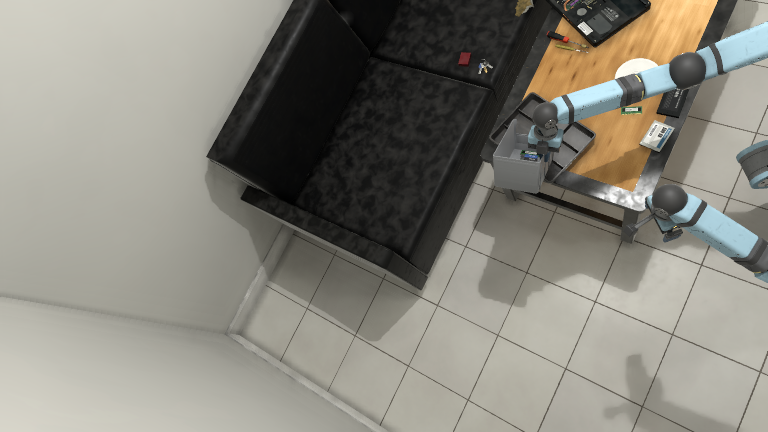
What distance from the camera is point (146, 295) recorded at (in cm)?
217.4

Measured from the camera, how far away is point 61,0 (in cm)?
152.3

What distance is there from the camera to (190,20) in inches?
74.44

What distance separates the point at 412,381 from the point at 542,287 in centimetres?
70.4

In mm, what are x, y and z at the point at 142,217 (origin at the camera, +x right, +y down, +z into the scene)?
(-909, 6, 2021)

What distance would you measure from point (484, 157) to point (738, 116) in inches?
44.49

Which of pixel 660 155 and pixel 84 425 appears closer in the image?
pixel 84 425

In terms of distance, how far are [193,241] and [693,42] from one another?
6.773 feet

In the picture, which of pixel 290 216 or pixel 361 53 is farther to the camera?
pixel 361 53

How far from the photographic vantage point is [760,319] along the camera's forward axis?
1994 millimetres

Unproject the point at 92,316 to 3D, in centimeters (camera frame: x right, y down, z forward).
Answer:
(-105.1, 36.2, 193.5)

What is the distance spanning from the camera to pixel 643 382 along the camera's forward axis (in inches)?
81.36

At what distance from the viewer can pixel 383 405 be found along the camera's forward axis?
2.396m

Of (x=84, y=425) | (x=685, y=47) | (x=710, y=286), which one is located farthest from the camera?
(x=710, y=286)

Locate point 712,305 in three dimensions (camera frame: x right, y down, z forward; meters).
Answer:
(1.262, 0.344, 2.062)

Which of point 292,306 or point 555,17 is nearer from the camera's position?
point 555,17

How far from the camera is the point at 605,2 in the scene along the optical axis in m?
2.020

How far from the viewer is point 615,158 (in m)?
1.855

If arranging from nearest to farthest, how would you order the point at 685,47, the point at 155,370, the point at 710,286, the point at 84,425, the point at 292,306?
the point at 84,425 < the point at 155,370 < the point at 685,47 < the point at 710,286 < the point at 292,306

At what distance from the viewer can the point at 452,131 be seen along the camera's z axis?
2256mm

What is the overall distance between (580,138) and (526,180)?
0.364 metres

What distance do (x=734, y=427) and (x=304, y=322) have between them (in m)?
1.821

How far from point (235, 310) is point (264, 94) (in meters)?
1.160
